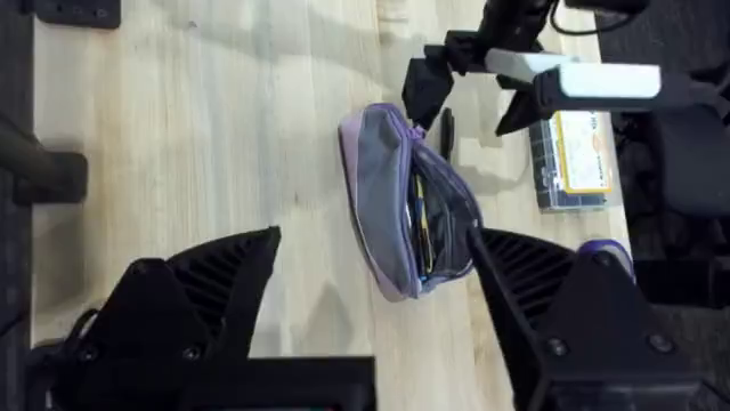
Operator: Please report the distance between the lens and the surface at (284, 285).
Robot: About 447mm
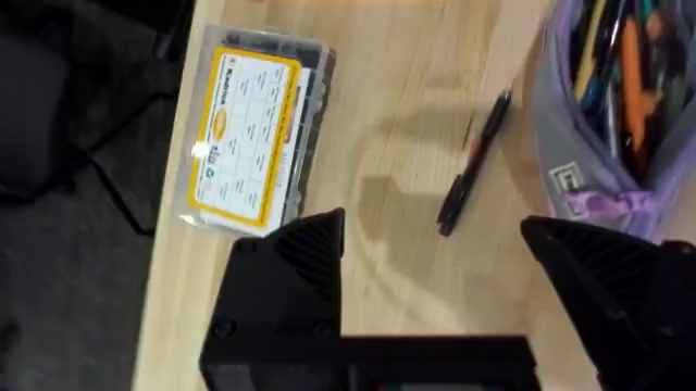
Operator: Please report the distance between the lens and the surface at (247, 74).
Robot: About 374mm
